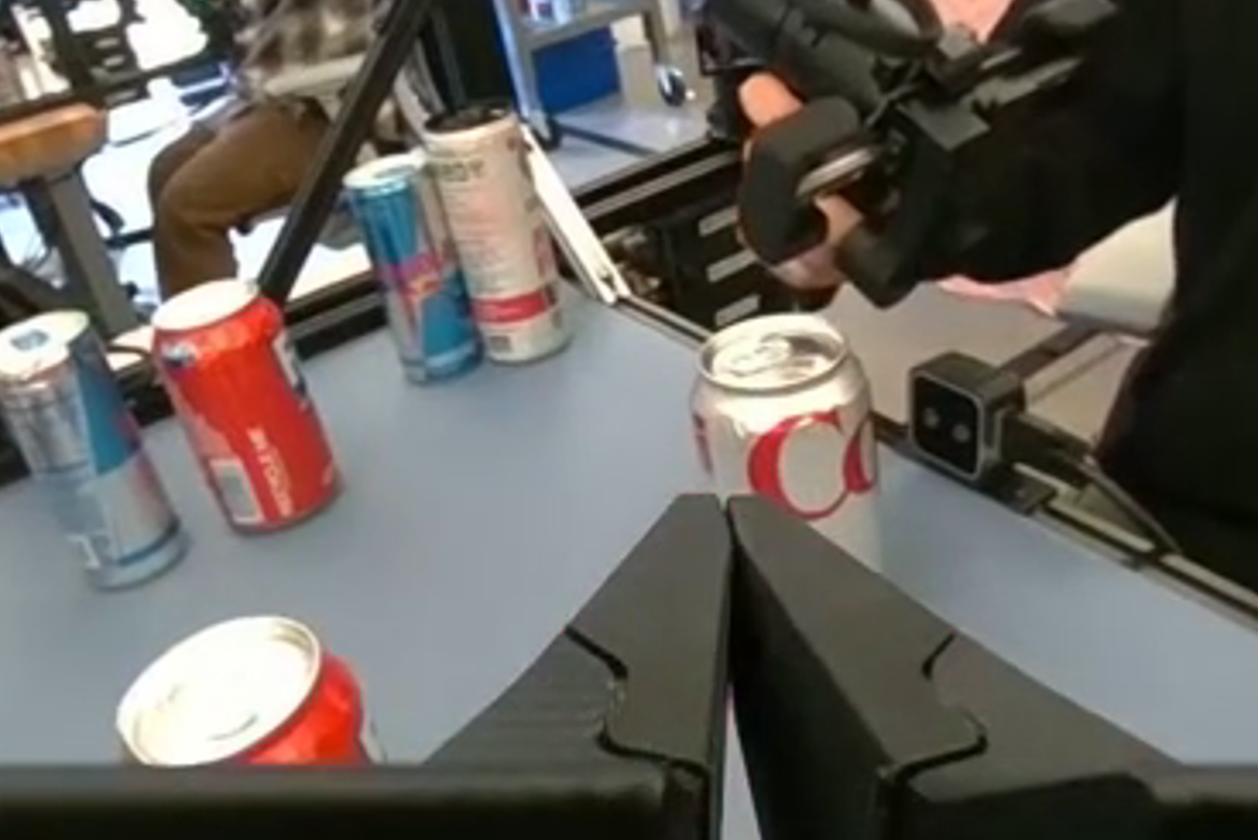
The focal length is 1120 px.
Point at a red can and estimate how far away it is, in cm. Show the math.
Pixel: (231, 361)
Edges: (199, 286), (288, 523)
Span in the image = √((288 - 199)² + (523 - 286)²) = 253 px
True span ≈ 13.1 cm
Distance from the camera = focal length × true span / span in the image = 1120 × 13.1 / 253 = 58.0 cm
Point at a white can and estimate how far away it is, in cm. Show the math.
Pixel: (474, 138)
Edges: (467, 109), (529, 359)
Span in the image = √((529 - 467)² + (359 - 109)²) = 258 px
True span ≈ 15.8 cm
Distance from the camera = focal length × true span / span in the image = 1120 × 15.8 / 258 = 68.6 cm
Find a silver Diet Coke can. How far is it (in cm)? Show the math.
Pixel: (786, 396)
Edges: (697, 440), (875, 440)
Span in the image = 875 - 697 = 178 px
True span ≈ 6.3 cm
Distance from the camera = focal length × true span / span in the image = 1120 × 6.3 / 178 = 39.6 cm
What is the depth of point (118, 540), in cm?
55.2
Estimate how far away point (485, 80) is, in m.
0.77
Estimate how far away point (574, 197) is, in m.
0.90
